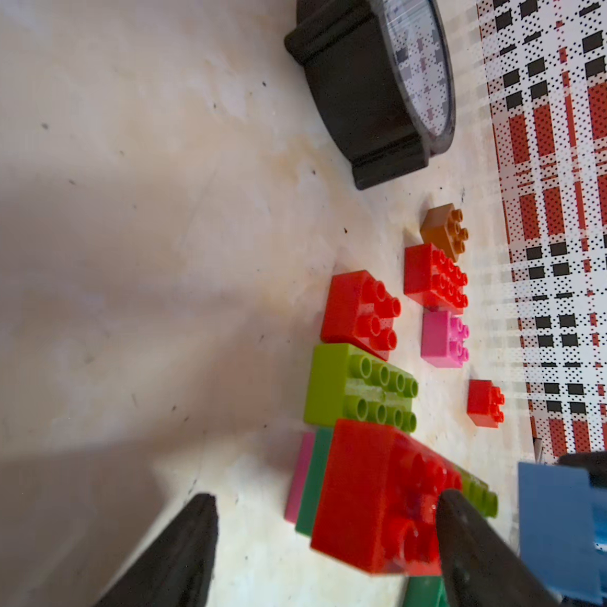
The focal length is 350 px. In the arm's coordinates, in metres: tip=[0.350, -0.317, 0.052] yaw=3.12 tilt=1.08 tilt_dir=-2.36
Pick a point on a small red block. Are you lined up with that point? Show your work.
Small red block: pixel (485, 399)
Spot straight below the gripper: (325, 510)
Offset right in the image ≈ 0.261 m
Offset up in the image ≈ 0.024 m
Image right, in the arm's axes = (cos(yaw), sin(yaw)) = (cos(3.12), sin(3.12)) = (-1.000, 0.022)
Image up, in the arm's axes = (-sin(yaw), cos(yaw)) = (-0.022, -1.000)
Move = offset right × image right + offset up × image up = 0.261 × (-1.000, 0.022) + 0.024 × (-0.022, -1.000) = (-0.262, -0.018) m
Goal = tip + move = (0.350, -0.317) + (-0.262, -0.018) = (0.088, -0.335) m
Distance to move = √((-0.262)² + (-0.018)²) = 0.263 m
Lined up (within 0.02 m)? 0.263 ≥ 0.02, so no
